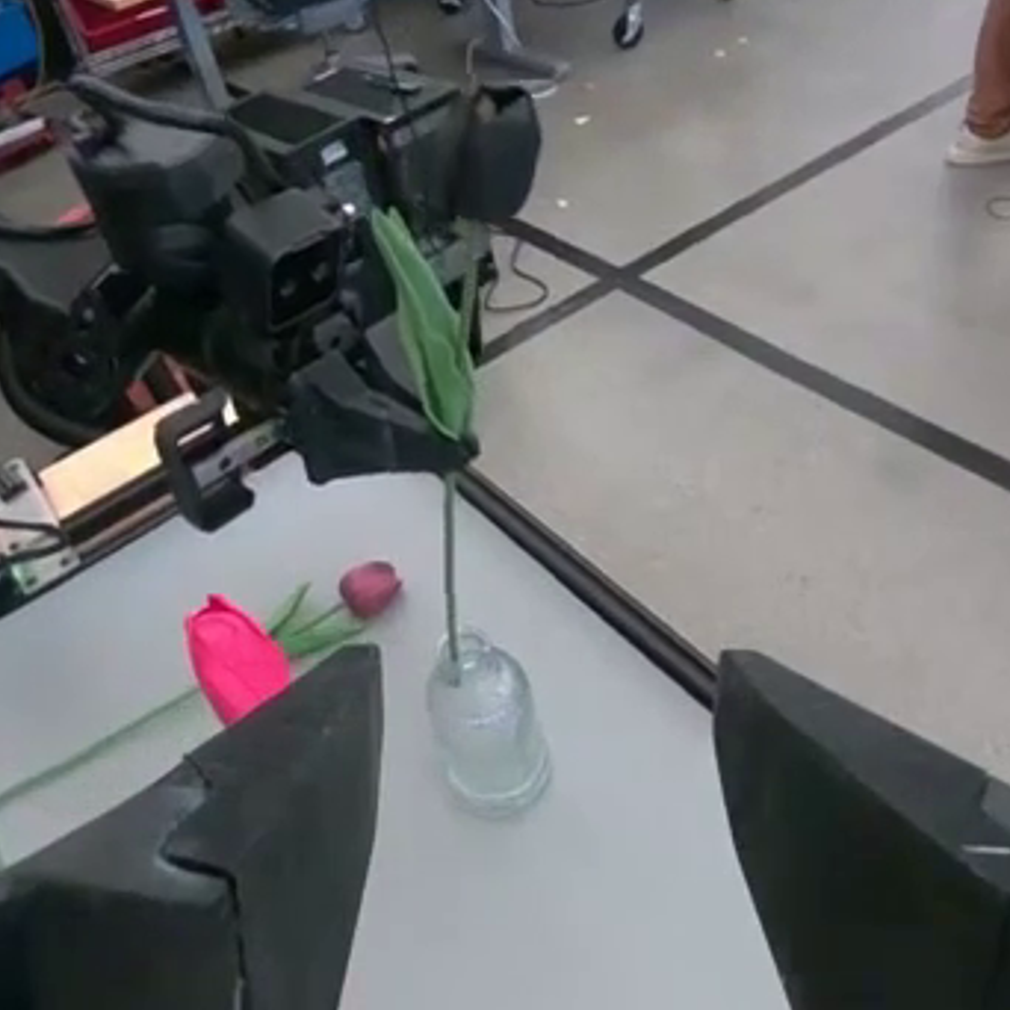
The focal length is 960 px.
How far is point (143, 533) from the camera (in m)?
0.805
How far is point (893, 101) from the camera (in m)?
2.977
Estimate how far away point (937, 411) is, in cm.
197.1
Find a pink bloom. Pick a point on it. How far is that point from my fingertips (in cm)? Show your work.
Where the fingertips would meet: pixel (557, 680), depth ≈ 10.9 cm
Pink bloom: pixel (240, 662), depth ≈ 29.7 cm
Ahead = object depth - fingertip depth = 29.7 - 10.9 = 18.8 cm
Right of the fingertips ≈ -8.0 cm
Down from the fingertips ≈ 2.7 cm
Straight-line distance = √(ahead² + right² + down²) = √(18.8² + (-8.0)² + 2.7²) = 20.6 cm
